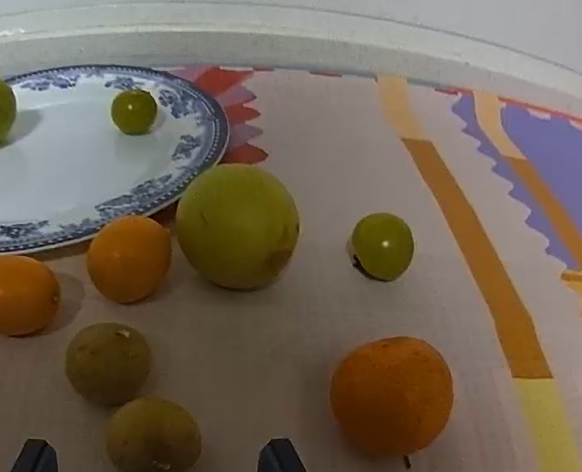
Input: Calculate the distance from the large green fruit near (237,226) to the small green fruit near (382,244).
Output: Approximately 68mm
Input: From where this photo was taken, how far away is the spot at pixel (454,11)?
Output: Approximately 370mm
Input: The brownish fruit near (152,437) vs the small green fruit near (382,244), which is nearer the lens?
Output: The brownish fruit
Input: What's the z-distance of the large green fruit near (237,226) from the camera?
Output: Approximately 180mm
Input: How far from the spot at pixel (482,175) is the spot at pixel (43,172)?
Output: Approximately 276mm
Input: Guess how far the spot at pixel (482,175) is from the lens.
Output: Approximately 322mm
Input: How distant is the spot at pixel (454,11) from the brownish fruit near (152,437)?
Output: Approximately 389mm
Input: How far from the camera would you say the spot at pixel (43,172) is?
Output: Approximately 252mm
